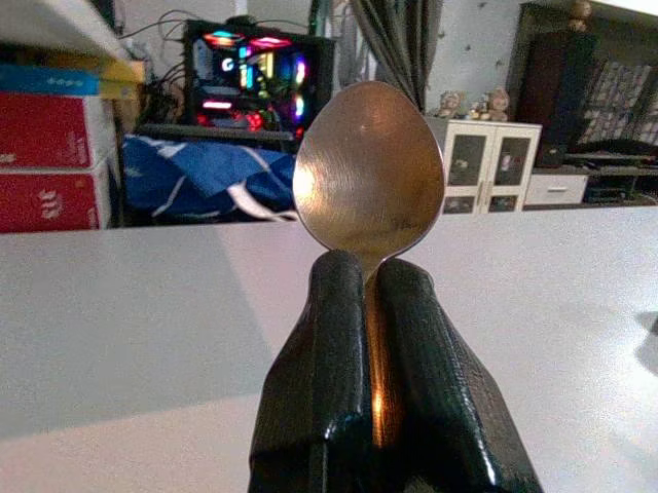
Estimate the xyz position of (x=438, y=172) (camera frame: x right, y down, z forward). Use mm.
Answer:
(31, -22, 124)

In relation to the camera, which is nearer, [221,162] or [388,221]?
[388,221]

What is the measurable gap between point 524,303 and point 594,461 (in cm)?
25.7

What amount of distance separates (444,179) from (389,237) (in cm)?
2.4

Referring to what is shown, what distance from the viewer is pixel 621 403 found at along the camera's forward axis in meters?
0.359

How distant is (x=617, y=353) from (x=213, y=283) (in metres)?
0.455

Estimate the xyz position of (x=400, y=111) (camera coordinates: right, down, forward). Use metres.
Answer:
(0.021, -0.042, 0.132)

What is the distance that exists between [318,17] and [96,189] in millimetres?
970

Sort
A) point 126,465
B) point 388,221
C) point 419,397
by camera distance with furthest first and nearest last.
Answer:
point 126,465 > point 388,221 > point 419,397

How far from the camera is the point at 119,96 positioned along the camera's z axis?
31.65 inches

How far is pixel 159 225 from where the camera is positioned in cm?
81.9

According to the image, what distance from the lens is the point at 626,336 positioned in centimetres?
47.5

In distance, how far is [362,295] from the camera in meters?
0.082

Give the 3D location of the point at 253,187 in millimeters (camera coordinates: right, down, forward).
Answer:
(-167, -122, 884)

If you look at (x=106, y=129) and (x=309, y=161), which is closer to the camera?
(x=309, y=161)

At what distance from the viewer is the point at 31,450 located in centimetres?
26.5

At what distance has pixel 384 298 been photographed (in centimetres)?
8.4

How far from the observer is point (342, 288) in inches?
3.16

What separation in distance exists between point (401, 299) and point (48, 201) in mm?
718

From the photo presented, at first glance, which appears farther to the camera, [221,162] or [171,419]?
[221,162]

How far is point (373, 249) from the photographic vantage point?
0.397ft

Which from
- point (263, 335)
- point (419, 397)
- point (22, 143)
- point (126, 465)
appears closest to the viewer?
point (419, 397)

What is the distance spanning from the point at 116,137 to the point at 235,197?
37.5 centimetres
